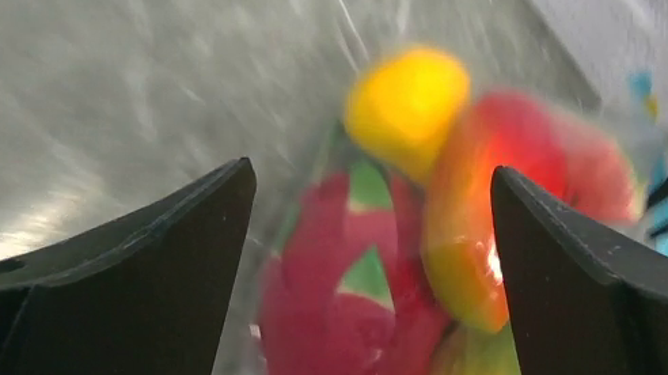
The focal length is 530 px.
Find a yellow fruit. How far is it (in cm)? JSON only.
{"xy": [403, 102], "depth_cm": 25.9}
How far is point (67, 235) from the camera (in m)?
0.25
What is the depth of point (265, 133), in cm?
31.2
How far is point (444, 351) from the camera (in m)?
0.24
